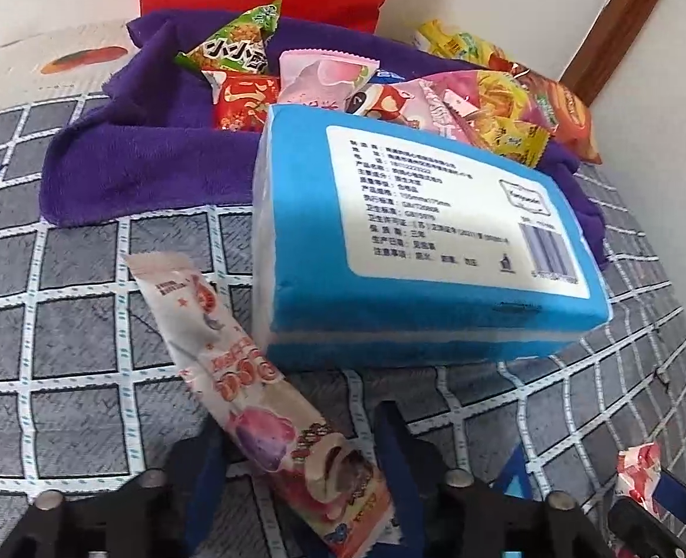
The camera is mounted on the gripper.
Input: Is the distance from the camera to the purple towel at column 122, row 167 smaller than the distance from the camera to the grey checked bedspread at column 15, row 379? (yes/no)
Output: no
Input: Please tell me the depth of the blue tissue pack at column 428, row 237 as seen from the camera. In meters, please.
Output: The camera is 0.110 m from the blue tissue pack at column 428, row 237.
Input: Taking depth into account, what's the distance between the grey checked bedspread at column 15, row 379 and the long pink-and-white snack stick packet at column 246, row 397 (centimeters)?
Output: About 9.5 cm apart.
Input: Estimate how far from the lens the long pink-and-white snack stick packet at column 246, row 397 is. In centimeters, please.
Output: The camera is 9.4 cm from the long pink-and-white snack stick packet at column 246, row 397.
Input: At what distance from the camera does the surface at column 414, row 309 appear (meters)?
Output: Close to 0.102 m.
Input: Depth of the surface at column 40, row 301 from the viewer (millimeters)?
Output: Estimated at 109 mm.
